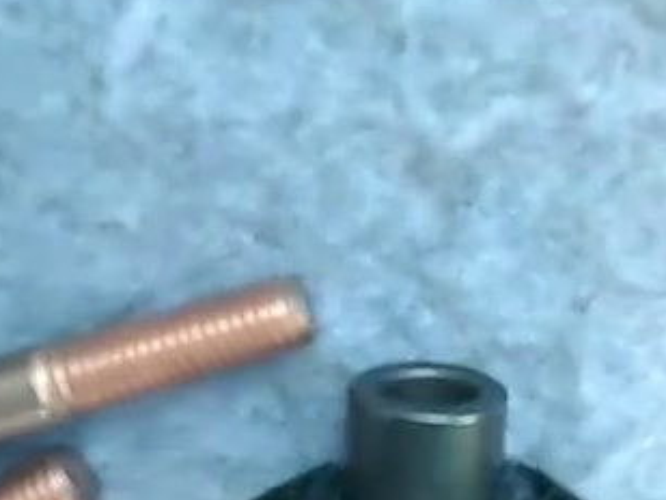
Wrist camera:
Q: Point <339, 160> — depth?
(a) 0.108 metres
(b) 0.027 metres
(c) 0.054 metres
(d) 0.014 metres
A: (a) 0.108 metres
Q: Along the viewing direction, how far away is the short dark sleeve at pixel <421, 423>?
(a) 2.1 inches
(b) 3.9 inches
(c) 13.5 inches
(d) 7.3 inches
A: (b) 3.9 inches
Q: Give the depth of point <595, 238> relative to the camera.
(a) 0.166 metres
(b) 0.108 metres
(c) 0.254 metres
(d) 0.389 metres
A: (b) 0.108 metres
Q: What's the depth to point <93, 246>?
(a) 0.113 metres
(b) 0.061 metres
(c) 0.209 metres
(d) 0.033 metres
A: (a) 0.113 metres
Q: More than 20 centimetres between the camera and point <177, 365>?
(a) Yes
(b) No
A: (b) No
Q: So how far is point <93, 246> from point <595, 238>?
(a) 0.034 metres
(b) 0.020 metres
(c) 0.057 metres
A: (c) 0.057 metres
